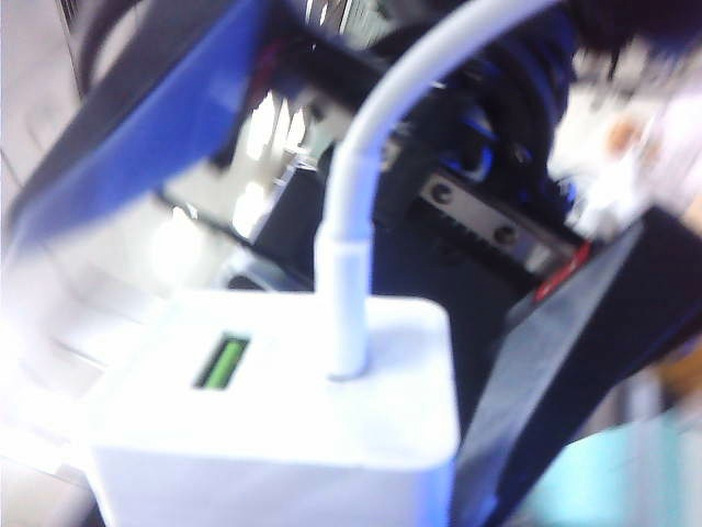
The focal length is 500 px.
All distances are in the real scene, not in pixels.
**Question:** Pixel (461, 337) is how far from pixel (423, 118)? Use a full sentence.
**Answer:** The segment joining pixel (423, 118) and pixel (461, 337) has a length of 0.364 m.

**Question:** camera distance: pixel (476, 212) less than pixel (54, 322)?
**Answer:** yep

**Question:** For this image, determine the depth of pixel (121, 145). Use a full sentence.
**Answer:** The estimated depth of pixel (121, 145) from the camera is 0.098 m.

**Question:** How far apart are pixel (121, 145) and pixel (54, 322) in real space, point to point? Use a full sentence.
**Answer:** The 3D distance between pixel (121, 145) and pixel (54, 322) comes to 3.115 m.

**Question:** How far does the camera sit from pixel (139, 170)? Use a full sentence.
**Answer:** From the look of it, pixel (139, 170) is 0.104 m from the camera.

